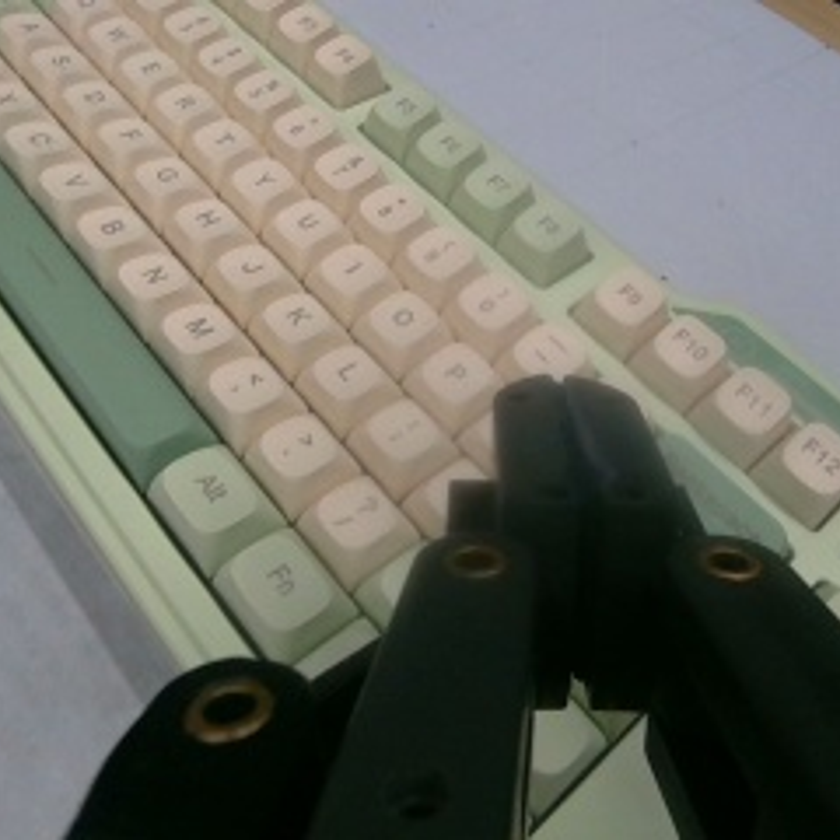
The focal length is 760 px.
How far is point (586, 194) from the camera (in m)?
0.27
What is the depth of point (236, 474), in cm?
14.9
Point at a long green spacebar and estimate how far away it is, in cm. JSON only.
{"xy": [145, 418], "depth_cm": 15.2}
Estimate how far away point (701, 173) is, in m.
0.28
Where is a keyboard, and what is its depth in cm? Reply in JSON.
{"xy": [246, 271], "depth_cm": 17.6}
